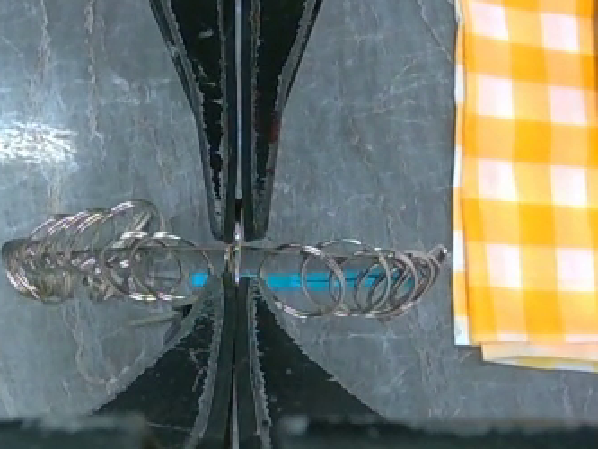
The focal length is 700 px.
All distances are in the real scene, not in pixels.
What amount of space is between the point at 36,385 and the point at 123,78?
164mm

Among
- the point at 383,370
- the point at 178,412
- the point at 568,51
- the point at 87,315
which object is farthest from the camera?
the point at 568,51

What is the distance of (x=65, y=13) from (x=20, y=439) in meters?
0.371

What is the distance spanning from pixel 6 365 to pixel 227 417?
0.286 metres

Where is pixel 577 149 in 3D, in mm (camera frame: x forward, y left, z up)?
(442, -170, 46)

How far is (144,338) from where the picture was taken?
0.354 m

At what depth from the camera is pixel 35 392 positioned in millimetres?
334

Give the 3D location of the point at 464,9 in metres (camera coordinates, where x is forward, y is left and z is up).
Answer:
(0.435, -0.101, 0.132)

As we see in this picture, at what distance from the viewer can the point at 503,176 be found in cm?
42.4

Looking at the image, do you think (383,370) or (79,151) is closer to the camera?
(79,151)

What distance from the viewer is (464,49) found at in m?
0.431

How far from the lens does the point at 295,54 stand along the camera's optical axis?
13.4cm

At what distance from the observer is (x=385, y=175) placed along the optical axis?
407 mm

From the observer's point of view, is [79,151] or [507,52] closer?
[79,151]

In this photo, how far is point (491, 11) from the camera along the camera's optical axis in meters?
0.440

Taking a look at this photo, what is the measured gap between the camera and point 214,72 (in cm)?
13.2

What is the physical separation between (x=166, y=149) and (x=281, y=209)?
0.070 metres

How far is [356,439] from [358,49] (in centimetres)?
39.7

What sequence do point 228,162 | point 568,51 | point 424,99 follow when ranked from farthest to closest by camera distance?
1. point 568,51
2. point 424,99
3. point 228,162

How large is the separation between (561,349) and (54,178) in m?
0.300

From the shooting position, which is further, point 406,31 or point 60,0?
point 406,31

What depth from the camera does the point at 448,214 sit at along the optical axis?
1.363 ft

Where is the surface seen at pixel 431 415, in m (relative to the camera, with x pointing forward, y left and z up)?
(0.394, -0.072, -0.105)
